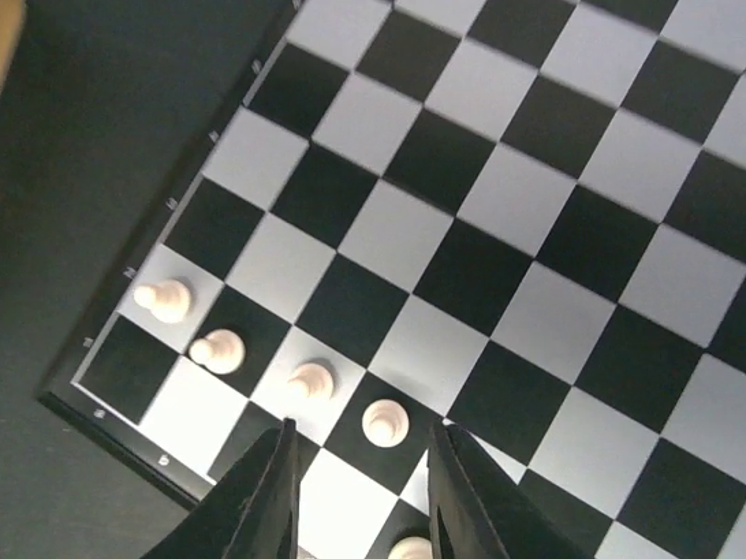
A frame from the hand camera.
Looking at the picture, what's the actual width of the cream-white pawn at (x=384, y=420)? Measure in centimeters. 1.6 cm
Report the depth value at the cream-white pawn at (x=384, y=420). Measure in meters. 0.171 m
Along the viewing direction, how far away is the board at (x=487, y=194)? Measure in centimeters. 19.4 cm
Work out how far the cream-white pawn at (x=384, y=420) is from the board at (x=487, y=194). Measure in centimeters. 8.8 cm
